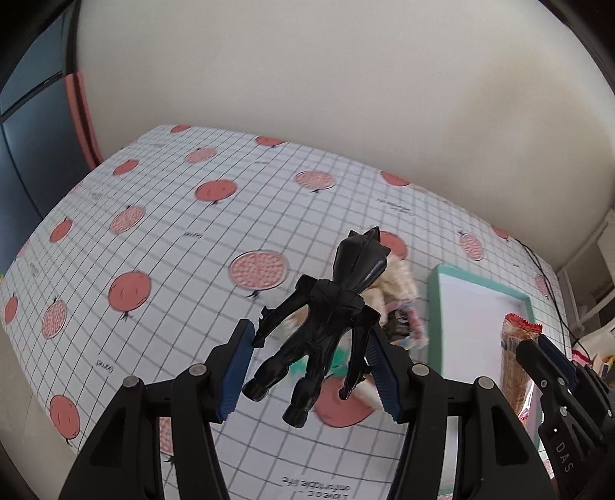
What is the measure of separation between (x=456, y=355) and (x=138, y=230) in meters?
0.48

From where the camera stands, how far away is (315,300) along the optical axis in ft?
0.34

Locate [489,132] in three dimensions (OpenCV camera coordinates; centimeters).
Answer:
(39.1, -28.2, 33.0)

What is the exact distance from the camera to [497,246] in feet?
1.25

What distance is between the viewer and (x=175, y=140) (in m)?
0.48

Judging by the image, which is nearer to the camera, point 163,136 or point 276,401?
point 276,401

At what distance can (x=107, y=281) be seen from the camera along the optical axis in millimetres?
240

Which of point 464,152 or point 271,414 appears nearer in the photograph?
point 271,414

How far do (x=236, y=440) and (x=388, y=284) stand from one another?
22.2 cm

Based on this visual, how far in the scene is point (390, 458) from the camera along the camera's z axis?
0.17 meters

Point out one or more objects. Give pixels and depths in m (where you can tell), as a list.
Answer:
- table (161, 239): 0.294 m
- long snack pack (513, 362)
- box (432, 307): 0.267 m

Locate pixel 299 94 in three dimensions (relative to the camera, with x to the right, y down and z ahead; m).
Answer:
(-0.016, -0.393, 0.443)

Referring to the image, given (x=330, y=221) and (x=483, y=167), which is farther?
(x=483, y=167)

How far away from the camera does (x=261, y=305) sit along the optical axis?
258mm

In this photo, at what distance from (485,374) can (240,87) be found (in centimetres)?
76.8

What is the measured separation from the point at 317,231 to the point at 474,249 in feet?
0.99

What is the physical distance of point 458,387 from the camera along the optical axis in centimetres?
6.6

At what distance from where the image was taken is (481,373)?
0.22 m
